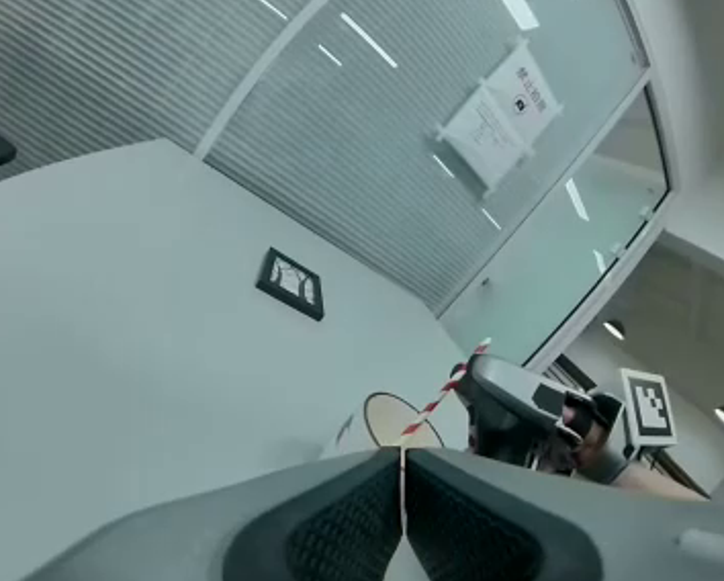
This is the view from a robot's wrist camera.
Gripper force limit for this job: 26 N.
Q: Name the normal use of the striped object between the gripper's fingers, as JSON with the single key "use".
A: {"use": "drinking"}
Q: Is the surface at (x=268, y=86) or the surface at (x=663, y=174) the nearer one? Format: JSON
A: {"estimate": "surface at (x=268, y=86)"}
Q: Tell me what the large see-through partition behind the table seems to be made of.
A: glass
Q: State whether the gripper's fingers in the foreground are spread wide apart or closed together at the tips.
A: closed together
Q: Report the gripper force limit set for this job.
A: 26 N
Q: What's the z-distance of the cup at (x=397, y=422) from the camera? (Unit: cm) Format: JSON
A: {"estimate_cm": 23.7}
